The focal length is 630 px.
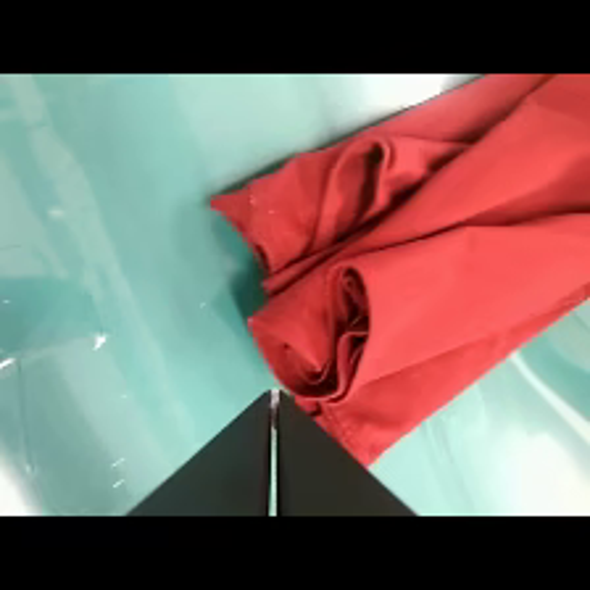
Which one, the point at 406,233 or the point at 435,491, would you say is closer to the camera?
the point at 406,233

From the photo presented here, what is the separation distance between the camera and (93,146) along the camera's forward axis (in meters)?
0.302

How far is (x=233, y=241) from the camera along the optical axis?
13.30 inches

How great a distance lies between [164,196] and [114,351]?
0.083m

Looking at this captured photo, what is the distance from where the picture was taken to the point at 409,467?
40.5cm

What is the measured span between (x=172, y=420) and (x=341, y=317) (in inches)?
4.27

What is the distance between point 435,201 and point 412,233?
0.019 m

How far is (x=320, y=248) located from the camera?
0.312 m

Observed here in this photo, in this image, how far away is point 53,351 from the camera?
0.307 meters

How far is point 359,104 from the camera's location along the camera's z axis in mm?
357

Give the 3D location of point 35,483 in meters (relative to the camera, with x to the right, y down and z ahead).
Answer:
(-0.118, 0.088, 0.311)

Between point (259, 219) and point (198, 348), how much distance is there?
7.9 centimetres

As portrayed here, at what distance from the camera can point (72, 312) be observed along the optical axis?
0.308m

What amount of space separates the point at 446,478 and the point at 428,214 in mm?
203

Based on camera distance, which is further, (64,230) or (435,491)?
(435,491)

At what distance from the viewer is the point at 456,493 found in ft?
1.392

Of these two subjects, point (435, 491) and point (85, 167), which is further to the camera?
point (435, 491)

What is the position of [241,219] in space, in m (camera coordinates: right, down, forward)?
(-0.016, -0.041, 0.307)

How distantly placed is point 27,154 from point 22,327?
8.1cm

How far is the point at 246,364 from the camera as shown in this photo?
350 millimetres

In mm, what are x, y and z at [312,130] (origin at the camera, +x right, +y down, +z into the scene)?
(20, -96, 348)
